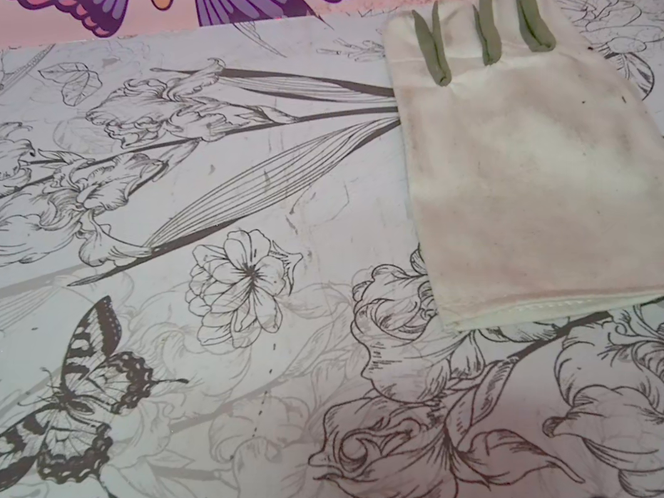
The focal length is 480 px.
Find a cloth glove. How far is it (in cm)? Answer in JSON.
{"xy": [560, 214], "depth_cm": 23.1}
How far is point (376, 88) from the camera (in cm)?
31.7
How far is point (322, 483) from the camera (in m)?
0.173
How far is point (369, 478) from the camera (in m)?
0.172
